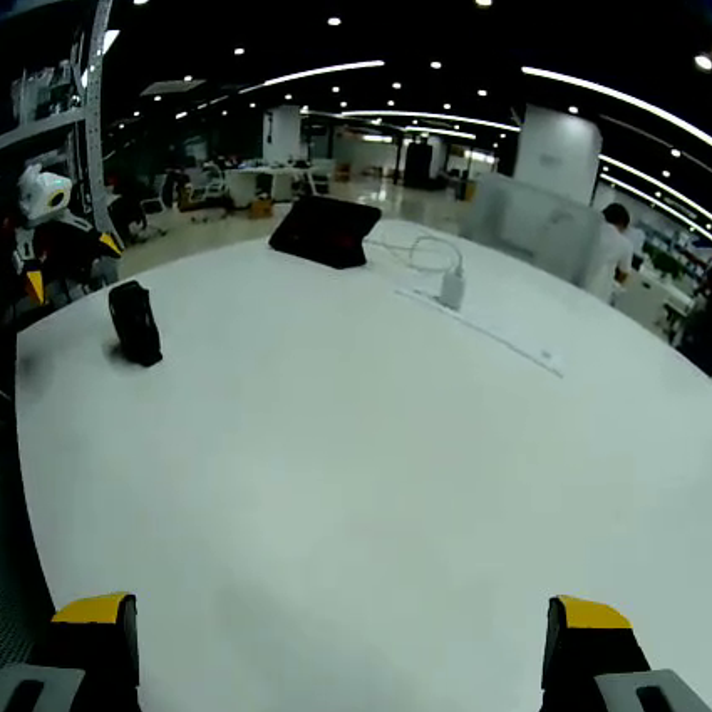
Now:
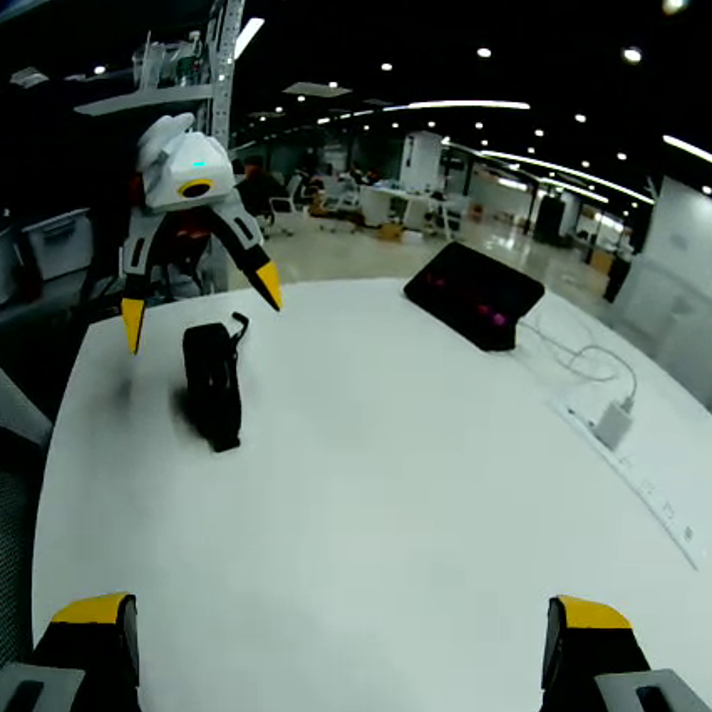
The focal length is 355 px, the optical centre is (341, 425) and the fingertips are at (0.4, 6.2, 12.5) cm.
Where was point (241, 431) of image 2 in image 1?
[161, 350]
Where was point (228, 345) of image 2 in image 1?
[143, 294]
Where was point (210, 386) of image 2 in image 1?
[137, 321]
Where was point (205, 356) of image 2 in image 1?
[128, 303]
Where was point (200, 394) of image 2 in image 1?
[128, 331]
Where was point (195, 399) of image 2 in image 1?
[125, 340]
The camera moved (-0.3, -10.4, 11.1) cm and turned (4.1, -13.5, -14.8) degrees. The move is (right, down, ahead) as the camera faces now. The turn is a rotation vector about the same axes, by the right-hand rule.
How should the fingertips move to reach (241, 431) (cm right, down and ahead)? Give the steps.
Match in image 1: (161, 350)
Lens distortion: too large to triangulate
Estimated depth ≈ 31.5 cm
Right of the camera ≈ -9.1 cm
Down from the camera ≈ 0.6 cm
Offset = (right, down, depth) − fingertips = (-9.1, 0.6, 31.5) − (0.4, 6.2, 12.5) = (-9.5, -5.6, 19.0) cm
Would the fingertips close on that exact spot? no
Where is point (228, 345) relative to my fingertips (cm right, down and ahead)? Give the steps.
Match in image 1: (143, 294)
Lens distortion: too large to triangulate
Estimated depth ≈ 30.6 cm
Right of the camera ≈ -10.3 cm
Down from the camera ≈ -7.3 cm
Offset = (right, down, depth) − fingertips = (-10.3, -7.3, 30.6) − (0.4, 6.2, 12.5) = (-10.7, -13.5, 18.1) cm
Would the fingertips close on that exact spot? no
